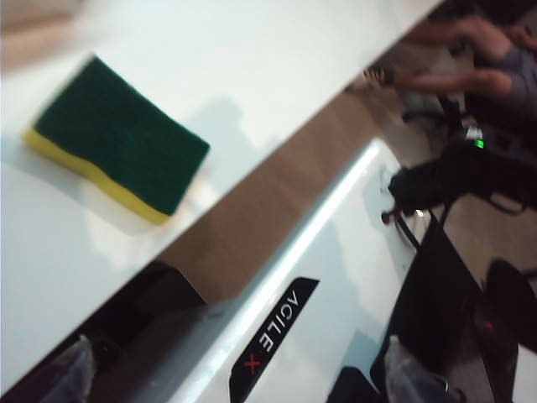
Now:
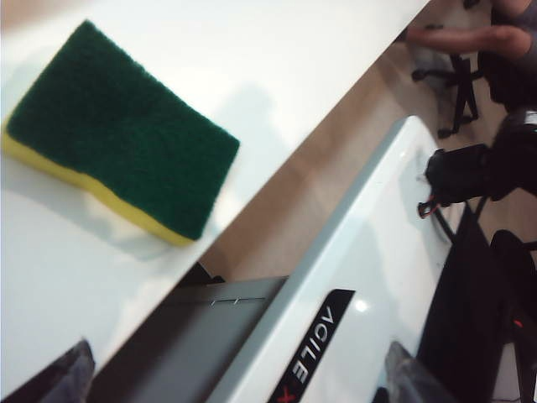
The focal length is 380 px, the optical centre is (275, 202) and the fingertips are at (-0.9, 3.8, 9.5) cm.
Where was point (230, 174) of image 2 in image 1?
[202, 169]
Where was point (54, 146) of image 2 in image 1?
[67, 139]
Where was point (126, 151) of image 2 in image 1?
[120, 147]
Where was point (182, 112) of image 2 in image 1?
[164, 121]
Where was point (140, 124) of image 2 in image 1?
[131, 129]
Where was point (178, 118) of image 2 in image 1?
[160, 126]
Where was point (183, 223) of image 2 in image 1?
[160, 202]
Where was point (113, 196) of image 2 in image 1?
[107, 178]
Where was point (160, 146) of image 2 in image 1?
[145, 145]
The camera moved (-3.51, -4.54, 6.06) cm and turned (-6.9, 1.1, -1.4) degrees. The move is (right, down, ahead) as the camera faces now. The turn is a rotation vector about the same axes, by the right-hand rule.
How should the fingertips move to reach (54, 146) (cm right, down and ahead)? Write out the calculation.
Match in image 1: (67, 139)
Lens distortion: small
With the camera's turn undone = (67, 139) rotated by (6.9, -1.1, 1.4) degrees = (53, 84)
Parallax in y = 84 - 146 = -62 px
Pixels from centre = 84 - 202 = -118 px
Depth = (focal length * move down - pixels from centre * move ahead) / parallax = (380 * (-4.54) - (-118) * 6.06) / (-62) = (-1725.2 - (-715.08)) / (-62) = -1010.12 / (-62) = 16.3 cm
Right of the camera = (x - centre x) * depth / focal length = (54 - 275) * 16.3 / 380 = -9.5 cm
Down from the camera = (y - centre y) * depth / focal length = (146 - 202) * 16.3 / 380 = -2.4 cm
Offset = (right, down, depth) - fingertips = (-9.5, -2.4, 16.3) - (-0.9, 3.8, 9.5) = (-8.6, -6.2, 6.8) cm
Between the fingers? no
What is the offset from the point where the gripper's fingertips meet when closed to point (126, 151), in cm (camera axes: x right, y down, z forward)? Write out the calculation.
Match in image 1: (120, 147)
Lens distortion: small
With the camera's turn undone = (120, 147) rotated by (6.9, -1.1, 1.4) degrees = (109, 95)
Parallax in y = 95 - 151 = -56 px
Pixels from centre = 95 - 202 = -107 px
Depth = (focal length * move down - pixels from centre * move ahead) / parallax = (380 * (-4.54) - (-107) * 6.06) / (-56) = (-1725.2 - (-648.42)) / (-56) = -1076.78 / (-56) = 19.2 cm
Right of the camera = (x - centre x) * depth / focal length = (126 - 275) * 19.2 / 380 = -7.5 cm
Down from the camera = (y - centre y) * depth / focal length = (151 - 202) * 19.2 / 380 = -2.6 cm
Offset = (right, down, depth) - fingertips = (-7.5, -2.6, 19.2) - (-0.9, 3.8, 9.5) = (-6.6, -6.4, 9.7) cm
Between the fingers? no
